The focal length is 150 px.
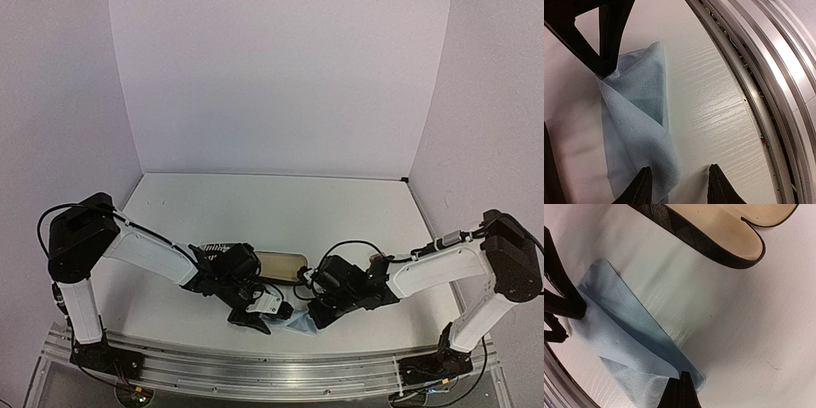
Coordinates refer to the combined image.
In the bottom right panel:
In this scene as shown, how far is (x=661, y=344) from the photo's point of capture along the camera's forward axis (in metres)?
0.105

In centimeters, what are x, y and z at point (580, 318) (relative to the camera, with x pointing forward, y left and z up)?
(9.8, 7.7, -1.0)

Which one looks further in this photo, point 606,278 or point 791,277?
point 606,278

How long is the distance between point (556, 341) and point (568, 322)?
2.7 centimetres

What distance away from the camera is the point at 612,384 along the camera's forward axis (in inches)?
4.45

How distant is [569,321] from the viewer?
4.66 inches

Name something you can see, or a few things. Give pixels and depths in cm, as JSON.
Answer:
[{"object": "open case", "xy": [727, 229], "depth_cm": 9.4}]

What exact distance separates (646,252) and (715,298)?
0.062 meters

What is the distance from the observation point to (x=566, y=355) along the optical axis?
0.405ft

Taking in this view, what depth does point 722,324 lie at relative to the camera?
9.7 centimetres

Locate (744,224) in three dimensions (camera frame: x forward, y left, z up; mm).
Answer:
(88, -49, 60)

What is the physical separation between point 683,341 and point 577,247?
0.455 feet

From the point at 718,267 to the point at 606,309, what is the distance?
0.094 meters

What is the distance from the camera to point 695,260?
10.0 cm

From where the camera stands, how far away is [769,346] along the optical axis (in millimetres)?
91

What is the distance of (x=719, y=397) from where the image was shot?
9.7cm
